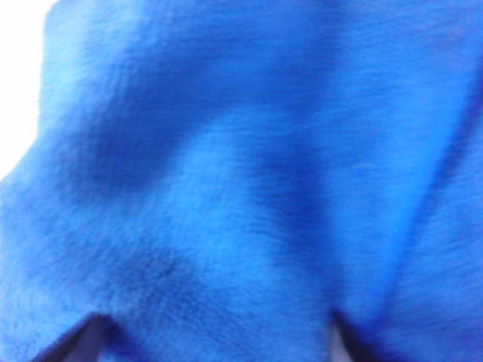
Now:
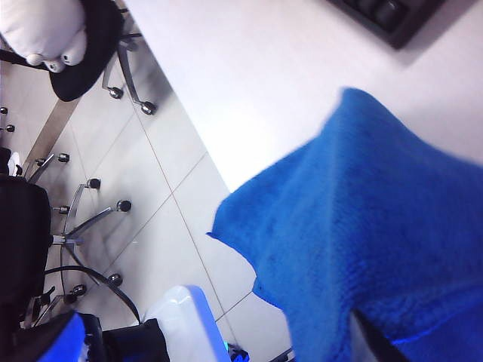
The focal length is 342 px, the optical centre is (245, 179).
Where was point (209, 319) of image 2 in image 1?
out of view
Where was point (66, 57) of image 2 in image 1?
out of view
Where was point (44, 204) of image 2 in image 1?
out of view
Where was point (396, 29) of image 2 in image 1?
out of view
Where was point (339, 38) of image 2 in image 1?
out of view
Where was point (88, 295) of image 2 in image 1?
out of view
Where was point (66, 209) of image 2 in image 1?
out of view
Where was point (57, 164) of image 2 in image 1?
out of view
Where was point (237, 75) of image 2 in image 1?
out of view
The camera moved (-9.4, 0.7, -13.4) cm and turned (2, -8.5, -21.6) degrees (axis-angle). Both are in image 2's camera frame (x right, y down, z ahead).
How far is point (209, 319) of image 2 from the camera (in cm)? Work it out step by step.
In image 1: out of view, so can't triangulate
Depth ≈ 38.9 cm
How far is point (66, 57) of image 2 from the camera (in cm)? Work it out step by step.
In image 1: out of view, so can't triangulate
Depth ≈ 144.3 cm
